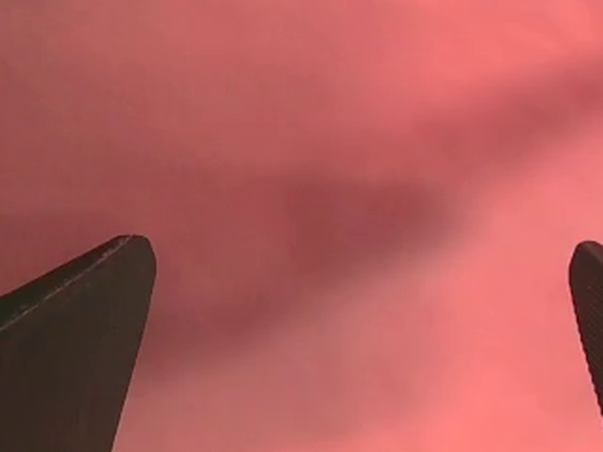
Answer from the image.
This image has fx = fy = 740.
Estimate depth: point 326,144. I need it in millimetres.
I'd say 195 millimetres.
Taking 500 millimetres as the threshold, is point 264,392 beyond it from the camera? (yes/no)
No
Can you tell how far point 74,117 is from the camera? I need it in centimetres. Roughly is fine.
I'd say 17 centimetres.
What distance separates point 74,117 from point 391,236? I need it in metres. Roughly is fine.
Roughly 0.09 metres in a straight line.
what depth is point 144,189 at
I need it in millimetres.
Roughly 182 millimetres from the viewpoint.
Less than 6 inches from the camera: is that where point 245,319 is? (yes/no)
No
